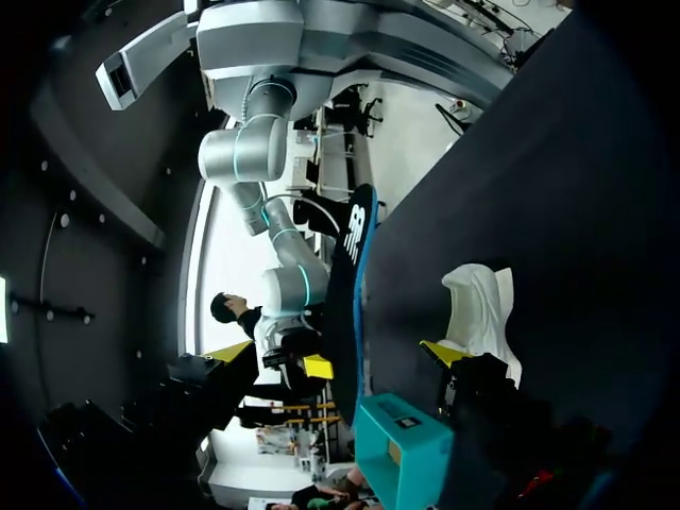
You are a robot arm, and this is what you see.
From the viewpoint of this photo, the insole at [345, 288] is 21 centimeters away.
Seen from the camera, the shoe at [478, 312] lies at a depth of 28 centimeters.
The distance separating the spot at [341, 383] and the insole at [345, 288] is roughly 10 centimeters.
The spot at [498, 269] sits 33 centimeters from the camera.
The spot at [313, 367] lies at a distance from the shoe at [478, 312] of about 25 centimeters.
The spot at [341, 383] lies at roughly 21 centimeters from the camera.
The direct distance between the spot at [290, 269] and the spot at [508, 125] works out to 55 centimeters.
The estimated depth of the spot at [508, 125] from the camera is 26 centimeters.
